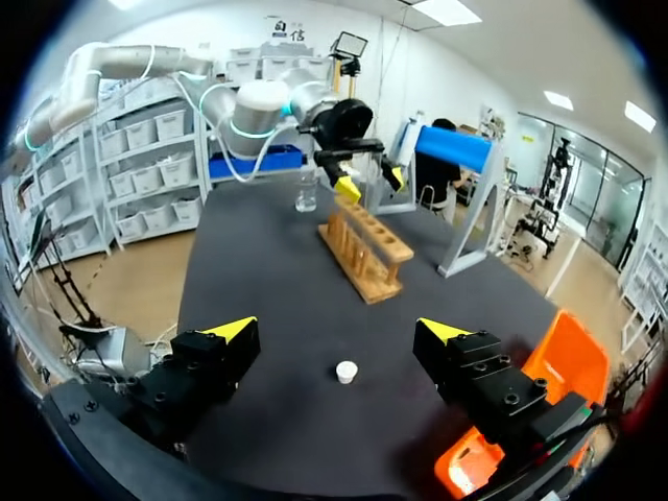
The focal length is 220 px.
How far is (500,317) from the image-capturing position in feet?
0.974

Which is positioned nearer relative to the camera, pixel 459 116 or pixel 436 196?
pixel 436 196

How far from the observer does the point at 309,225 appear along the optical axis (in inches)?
21.25

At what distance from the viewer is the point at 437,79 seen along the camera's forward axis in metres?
2.430

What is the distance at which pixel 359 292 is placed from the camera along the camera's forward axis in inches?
13.97

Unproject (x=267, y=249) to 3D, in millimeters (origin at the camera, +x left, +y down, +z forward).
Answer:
(147, 13, 443)

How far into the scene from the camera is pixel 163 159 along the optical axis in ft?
4.691

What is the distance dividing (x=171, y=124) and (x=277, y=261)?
6.092ft

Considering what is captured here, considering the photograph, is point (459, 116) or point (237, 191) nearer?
point (237, 191)

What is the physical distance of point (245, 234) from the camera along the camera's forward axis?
1.602ft

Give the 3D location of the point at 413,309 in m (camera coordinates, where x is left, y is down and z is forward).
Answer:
(-0.120, 0.105, 0.326)

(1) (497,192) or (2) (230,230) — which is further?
(2) (230,230)

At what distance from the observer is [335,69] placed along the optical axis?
1.478 m

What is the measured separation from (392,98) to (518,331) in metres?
3.023

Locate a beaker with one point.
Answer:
(304,194)

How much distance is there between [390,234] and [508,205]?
1.710 metres

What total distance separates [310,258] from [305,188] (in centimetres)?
22.4

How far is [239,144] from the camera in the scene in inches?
15.70
